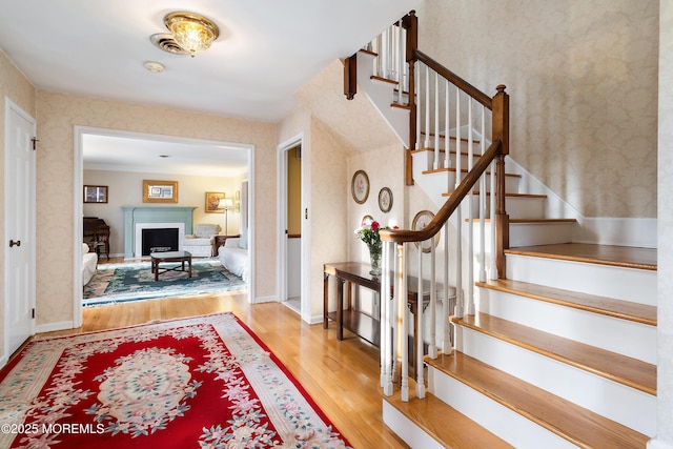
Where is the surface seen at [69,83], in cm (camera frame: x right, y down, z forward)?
(-261, -138, 334)

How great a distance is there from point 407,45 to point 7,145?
3434mm

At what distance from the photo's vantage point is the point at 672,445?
1059 millimetres

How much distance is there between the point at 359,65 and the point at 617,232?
2366 mm

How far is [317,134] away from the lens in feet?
12.6

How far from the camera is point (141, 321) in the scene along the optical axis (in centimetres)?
381

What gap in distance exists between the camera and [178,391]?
2.28m

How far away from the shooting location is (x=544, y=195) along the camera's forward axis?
9.62 ft

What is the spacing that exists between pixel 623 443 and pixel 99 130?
4812 millimetres

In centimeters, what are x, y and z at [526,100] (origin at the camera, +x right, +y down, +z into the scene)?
(171, -112, 307)

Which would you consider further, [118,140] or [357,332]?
[118,140]

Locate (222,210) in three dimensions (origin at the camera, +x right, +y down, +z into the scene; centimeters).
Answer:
(-352, -42, 1054)

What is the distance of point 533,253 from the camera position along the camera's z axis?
2.04m

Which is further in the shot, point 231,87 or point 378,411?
point 231,87

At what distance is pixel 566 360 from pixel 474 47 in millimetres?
3188

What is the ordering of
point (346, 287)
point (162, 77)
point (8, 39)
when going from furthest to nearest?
1. point (346, 287)
2. point (162, 77)
3. point (8, 39)

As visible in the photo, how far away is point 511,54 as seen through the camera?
10.4 ft

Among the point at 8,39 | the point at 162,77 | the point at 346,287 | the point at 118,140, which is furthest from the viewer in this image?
the point at 118,140

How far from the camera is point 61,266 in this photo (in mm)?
3580

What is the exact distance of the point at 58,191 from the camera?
140 inches

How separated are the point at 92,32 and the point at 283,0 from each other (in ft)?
4.76

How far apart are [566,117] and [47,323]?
526 cm

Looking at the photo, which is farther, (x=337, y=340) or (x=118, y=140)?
(x=118, y=140)
